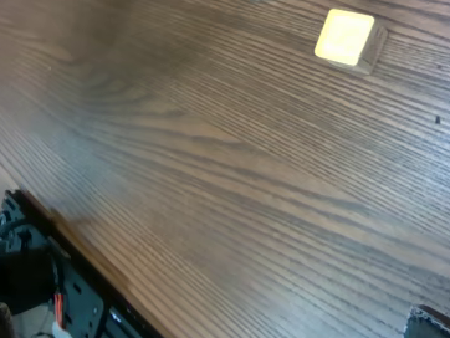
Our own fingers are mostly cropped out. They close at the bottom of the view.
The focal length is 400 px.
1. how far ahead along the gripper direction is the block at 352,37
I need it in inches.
7.3 in
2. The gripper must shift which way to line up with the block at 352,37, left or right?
right
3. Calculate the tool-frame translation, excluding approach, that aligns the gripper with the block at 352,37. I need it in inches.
3.4 in to the right and 1.9 in up
